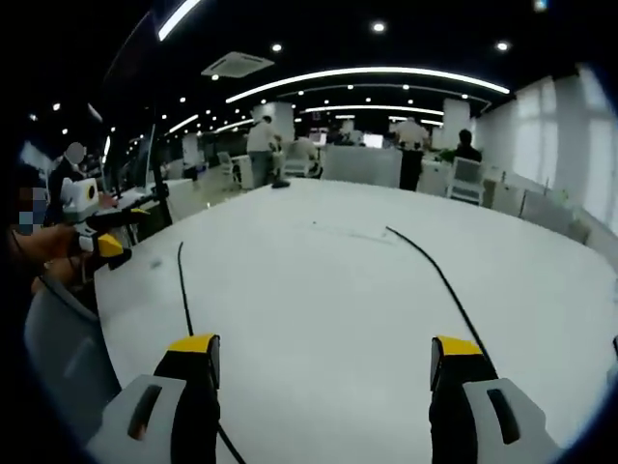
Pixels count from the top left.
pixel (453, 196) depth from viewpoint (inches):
85.2
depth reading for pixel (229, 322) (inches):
10.5
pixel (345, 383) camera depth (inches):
7.3
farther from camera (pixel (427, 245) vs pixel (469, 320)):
pixel (427, 245)
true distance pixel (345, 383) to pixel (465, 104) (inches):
266.9
